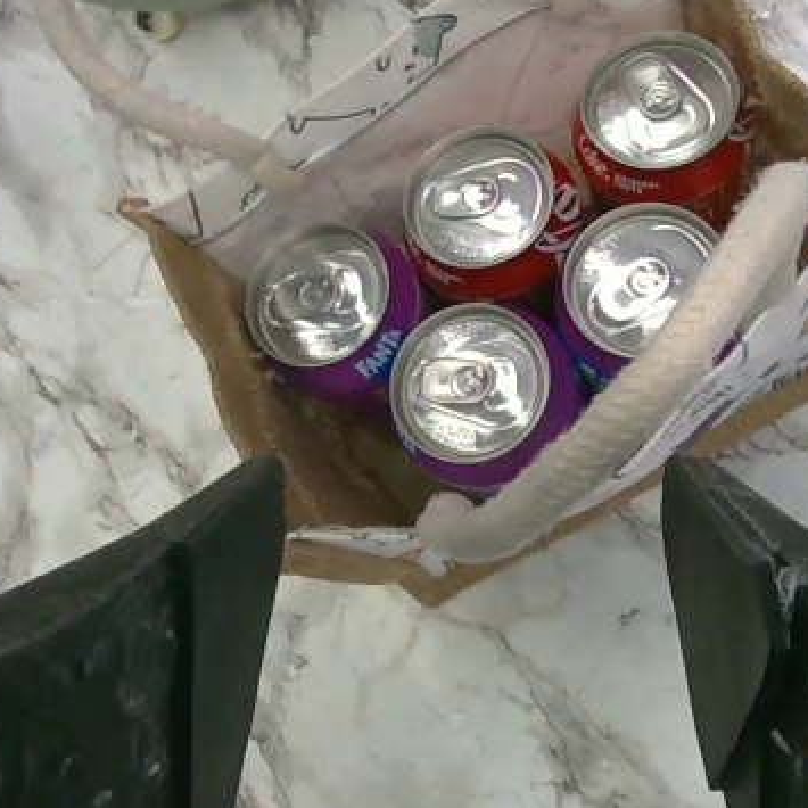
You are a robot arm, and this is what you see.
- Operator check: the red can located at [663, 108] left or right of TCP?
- Right.
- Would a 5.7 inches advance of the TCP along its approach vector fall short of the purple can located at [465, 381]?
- No.
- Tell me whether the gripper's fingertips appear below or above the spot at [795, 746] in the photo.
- Above.
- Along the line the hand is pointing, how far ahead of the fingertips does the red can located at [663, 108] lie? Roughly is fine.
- About 7 inches.
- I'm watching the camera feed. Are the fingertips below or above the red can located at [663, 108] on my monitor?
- Below.
